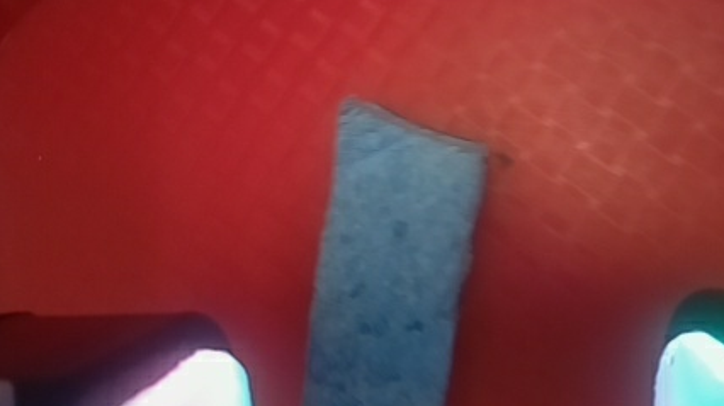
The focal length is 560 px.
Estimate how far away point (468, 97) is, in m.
0.117
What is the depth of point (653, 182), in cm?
11.1
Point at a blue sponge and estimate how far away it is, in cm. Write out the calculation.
Location: (390, 321)
Edge pixels: (314, 300), (455, 321)
Apparent span = √((455 − 314)² + (321 − 300)²) = 143 px
Real span ≈ 2.8 cm
Depth = focal length × real span / apparent span = 560 × 2.8 / 143 = 11.0 cm
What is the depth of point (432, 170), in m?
0.106
